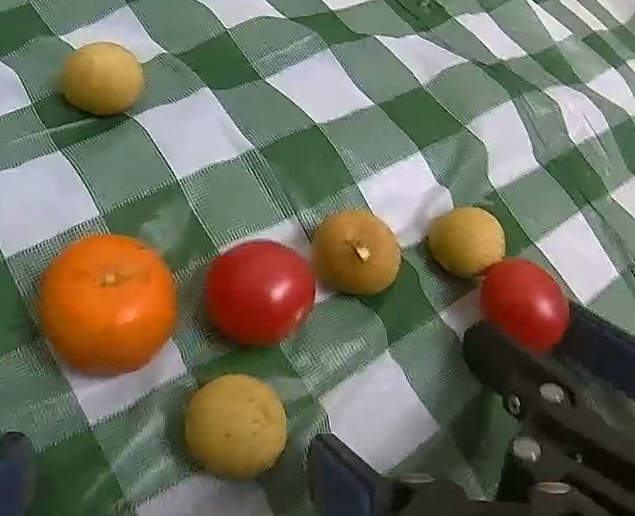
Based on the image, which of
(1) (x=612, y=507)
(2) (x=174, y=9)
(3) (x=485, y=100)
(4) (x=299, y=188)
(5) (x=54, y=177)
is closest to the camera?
(1) (x=612, y=507)

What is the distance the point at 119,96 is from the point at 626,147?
9.59 inches

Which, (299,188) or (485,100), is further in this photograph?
(485,100)

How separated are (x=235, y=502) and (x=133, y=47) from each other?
6.67 inches

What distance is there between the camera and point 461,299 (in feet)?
0.70

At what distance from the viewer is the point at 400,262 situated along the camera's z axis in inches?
7.99

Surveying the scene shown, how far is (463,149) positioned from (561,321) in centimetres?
8.2

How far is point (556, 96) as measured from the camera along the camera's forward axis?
0.29 metres

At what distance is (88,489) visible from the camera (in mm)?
146

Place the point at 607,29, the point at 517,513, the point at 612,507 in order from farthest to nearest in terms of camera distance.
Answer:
1. the point at 607,29
2. the point at 612,507
3. the point at 517,513

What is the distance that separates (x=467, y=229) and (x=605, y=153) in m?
0.12

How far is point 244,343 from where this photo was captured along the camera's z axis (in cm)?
17.6

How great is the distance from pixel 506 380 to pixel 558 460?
49 mm

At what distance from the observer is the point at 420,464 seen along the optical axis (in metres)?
0.18

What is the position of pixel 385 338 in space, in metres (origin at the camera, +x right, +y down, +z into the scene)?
(0.022, 0.025, 0.197)

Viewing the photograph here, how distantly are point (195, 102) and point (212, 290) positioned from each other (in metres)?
0.08

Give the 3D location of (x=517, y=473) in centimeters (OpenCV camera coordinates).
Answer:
(4.7, 4.7, 13.3)

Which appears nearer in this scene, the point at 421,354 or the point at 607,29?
the point at 421,354

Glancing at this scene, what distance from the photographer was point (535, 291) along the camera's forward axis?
20.0 cm

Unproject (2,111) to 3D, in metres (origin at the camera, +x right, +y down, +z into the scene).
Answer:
(-0.107, -0.053, 0.195)

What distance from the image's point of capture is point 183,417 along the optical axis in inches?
6.45

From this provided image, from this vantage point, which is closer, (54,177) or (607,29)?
(54,177)

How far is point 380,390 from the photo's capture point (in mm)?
187
